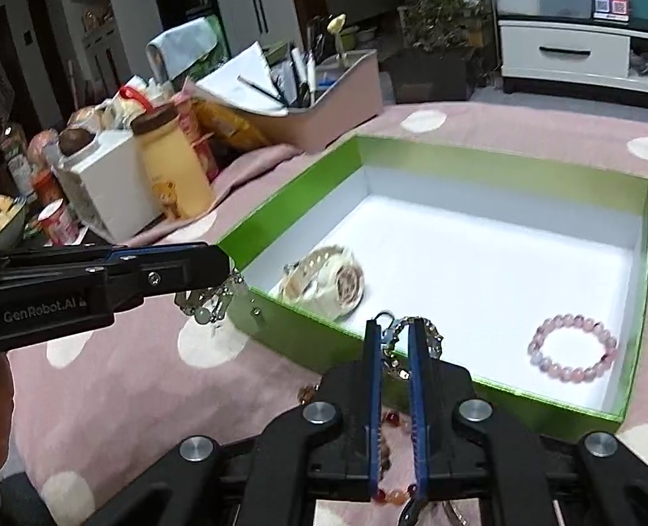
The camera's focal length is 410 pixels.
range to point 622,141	38.5 centimeters
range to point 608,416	12.3 centimeters
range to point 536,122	46.0 centimeters
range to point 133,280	14.5 centimeters
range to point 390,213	38.8 centimeters
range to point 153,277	15.5 centimeters
